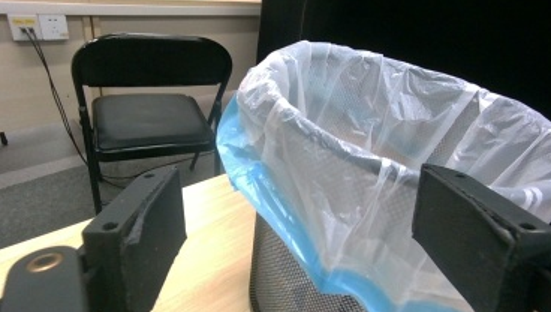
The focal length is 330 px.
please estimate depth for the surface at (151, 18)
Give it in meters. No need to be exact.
around 1.38 m
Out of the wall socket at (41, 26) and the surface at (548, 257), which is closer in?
the surface at (548, 257)
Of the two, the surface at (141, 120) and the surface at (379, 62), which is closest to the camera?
the surface at (379, 62)
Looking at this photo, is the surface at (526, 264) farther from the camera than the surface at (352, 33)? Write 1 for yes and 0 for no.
0
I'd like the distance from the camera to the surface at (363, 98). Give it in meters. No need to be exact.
around 0.36 m
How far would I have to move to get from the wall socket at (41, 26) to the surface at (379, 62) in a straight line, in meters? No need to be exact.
around 1.24 m
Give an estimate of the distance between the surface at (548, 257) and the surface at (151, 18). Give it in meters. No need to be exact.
around 1.56 m
